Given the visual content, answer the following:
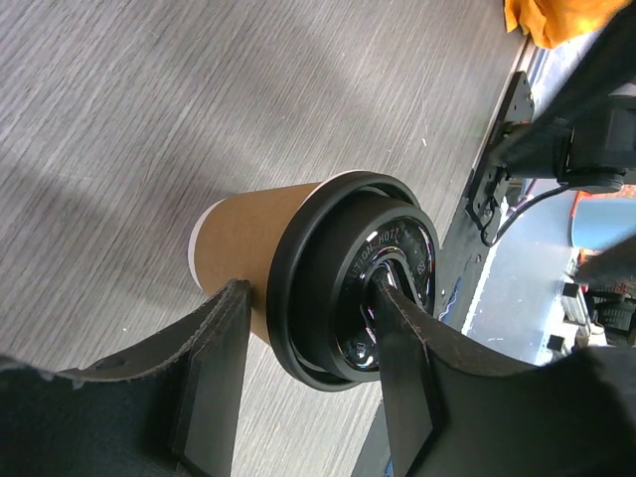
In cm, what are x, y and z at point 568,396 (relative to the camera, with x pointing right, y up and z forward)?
(2.5, -1.6, 3.9)

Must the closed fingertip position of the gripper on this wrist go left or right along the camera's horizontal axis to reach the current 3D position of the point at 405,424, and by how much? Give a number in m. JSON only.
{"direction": "right", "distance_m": 0.024}

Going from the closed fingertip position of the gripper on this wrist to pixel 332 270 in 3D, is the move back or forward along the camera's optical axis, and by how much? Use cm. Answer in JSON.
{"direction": "back", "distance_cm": 2.3}

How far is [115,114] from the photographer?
0.560 ft

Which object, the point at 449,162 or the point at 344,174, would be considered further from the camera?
the point at 449,162

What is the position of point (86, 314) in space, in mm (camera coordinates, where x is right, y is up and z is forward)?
(-104, -33, 174)

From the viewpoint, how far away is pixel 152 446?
0.205 feet

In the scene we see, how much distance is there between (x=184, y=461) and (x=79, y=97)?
153 millimetres

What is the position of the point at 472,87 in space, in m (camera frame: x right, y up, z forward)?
(0.159, 0.158, 0.402)

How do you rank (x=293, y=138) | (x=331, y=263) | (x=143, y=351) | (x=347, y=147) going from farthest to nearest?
(x=347, y=147), (x=293, y=138), (x=331, y=263), (x=143, y=351)

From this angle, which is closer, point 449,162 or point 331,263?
point 331,263

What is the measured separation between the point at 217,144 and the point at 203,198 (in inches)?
1.17

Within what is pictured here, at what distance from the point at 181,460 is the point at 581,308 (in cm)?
92.7

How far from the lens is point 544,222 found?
63.7 centimetres

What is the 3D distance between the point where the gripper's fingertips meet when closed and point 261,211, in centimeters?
3.8

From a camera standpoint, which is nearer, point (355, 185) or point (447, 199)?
point (355, 185)

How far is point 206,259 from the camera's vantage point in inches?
7.39

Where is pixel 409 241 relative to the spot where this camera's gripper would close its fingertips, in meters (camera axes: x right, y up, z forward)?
(0.039, 0.018, 0.003)

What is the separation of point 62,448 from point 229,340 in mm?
64

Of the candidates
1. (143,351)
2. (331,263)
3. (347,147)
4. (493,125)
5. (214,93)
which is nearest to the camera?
(143,351)

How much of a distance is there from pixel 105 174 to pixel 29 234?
0.038 meters

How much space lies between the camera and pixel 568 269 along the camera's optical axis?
800 mm

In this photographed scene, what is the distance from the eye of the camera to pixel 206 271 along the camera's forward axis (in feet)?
0.619

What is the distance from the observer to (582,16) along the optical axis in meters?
0.425

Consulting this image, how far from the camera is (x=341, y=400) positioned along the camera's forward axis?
317mm

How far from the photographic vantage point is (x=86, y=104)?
0.163m

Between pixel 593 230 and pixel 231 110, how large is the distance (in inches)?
30.57
